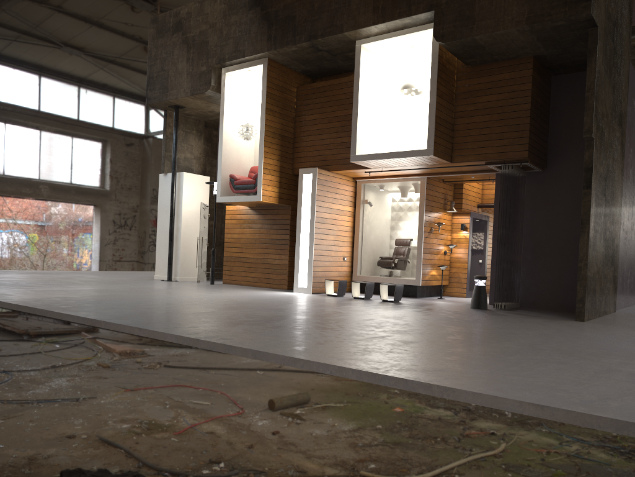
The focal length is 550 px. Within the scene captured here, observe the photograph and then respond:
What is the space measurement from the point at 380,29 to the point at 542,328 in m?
7.07

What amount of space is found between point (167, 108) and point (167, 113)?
23 centimetres

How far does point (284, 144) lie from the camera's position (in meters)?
14.1

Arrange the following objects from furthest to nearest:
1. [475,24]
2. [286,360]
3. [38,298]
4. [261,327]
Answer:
[475,24], [38,298], [261,327], [286,360]

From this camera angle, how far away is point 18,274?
1601cm

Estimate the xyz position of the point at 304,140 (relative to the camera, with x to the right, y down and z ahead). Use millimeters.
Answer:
(-329, -3243, 14234)

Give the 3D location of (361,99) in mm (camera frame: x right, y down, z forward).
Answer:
(989, -3719, 12254)

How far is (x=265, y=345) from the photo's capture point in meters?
5.60

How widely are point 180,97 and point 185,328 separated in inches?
405

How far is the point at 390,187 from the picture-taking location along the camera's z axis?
1510cm

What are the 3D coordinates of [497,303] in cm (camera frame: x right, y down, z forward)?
(375, 78, 1145)

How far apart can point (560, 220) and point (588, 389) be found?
8.36m

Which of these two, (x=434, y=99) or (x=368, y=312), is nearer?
(x=368, y=312)

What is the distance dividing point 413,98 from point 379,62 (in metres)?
1.20

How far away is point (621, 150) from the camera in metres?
11.8

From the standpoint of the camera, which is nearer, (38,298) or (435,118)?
(38,298)

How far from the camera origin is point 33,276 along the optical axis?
1515cm

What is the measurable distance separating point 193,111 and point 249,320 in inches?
420

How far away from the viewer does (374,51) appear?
12473mm

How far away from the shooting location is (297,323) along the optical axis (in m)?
7.49

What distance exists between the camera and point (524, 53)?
1075 centimetres

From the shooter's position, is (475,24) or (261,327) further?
(475,24)

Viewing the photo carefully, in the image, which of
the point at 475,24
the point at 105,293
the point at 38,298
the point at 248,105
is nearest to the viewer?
the point at 38,298
